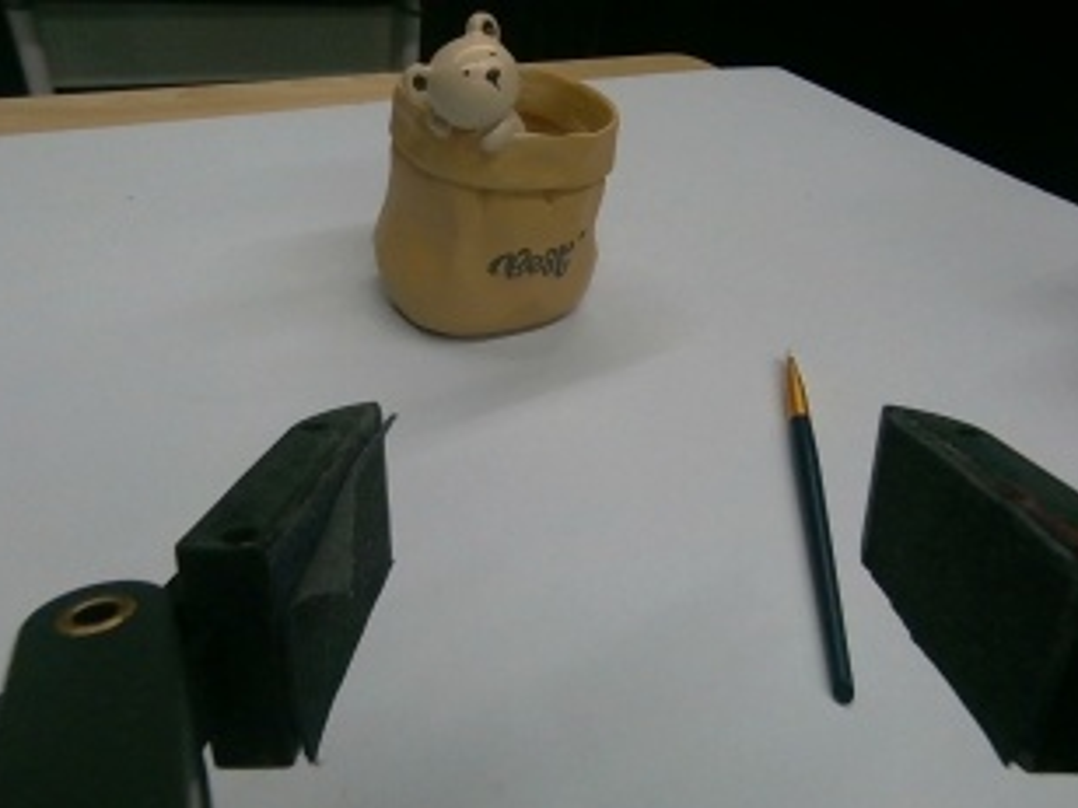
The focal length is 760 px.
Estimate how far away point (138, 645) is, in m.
0.061
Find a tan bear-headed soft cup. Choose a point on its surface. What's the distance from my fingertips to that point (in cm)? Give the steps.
Where the fingertips would meet: at (622, 471), depth ≈ 11.4 cm
Tan bear-headed soft cup: at (488, 225), depth ≈ 25.2 cm
Forward = object depth − fingertip depth = 25.2 − 11.4 = 13.8 cm
Right of the fingertips ≈ -3.3 cm
Down from the fingertips ≈ -7.2 cm
Distance = √(forward² + right² + down²) = √(13.8² + (-3.3)² + (-7.2)²) = 15.9 cm
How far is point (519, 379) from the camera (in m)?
0.270
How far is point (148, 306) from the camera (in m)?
0.266
